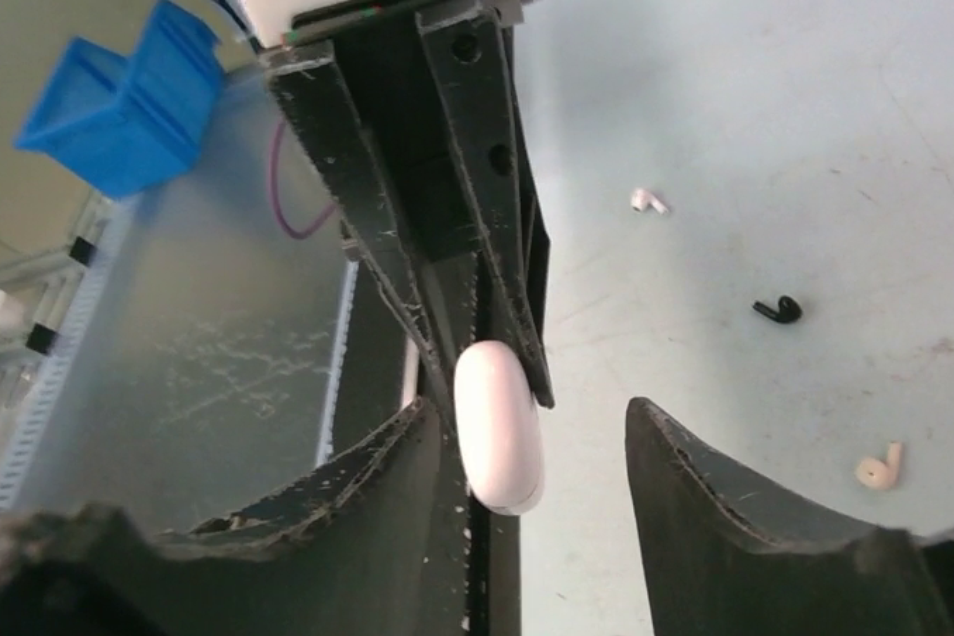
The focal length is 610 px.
**Question:** Looking at the image, does the white earbud @ (877, 472) sit to the right of the end effector? (yes/no)
**Answer:** Yes.

**Question:** Would a 4 cm advance of the TCP along its approach vector fall short of the white earbud @ (877, 472)? (yes/no)
**Answer:** Yes.

